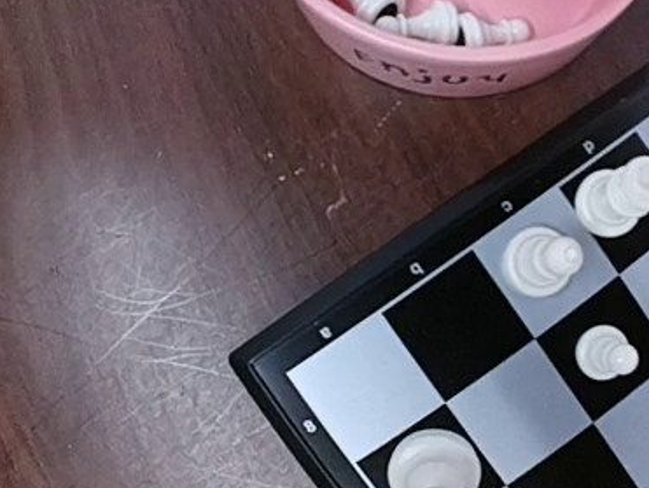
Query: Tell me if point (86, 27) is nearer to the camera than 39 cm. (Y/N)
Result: Y
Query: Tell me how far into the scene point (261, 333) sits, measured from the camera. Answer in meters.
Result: The depth is 0.17 m.
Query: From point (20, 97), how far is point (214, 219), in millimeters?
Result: My estimate is 100 mm.
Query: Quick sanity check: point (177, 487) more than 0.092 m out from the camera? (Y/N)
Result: Y
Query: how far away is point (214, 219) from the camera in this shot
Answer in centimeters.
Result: 19 cm or so.
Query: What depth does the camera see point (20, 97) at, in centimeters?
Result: Maybe 21 cm.
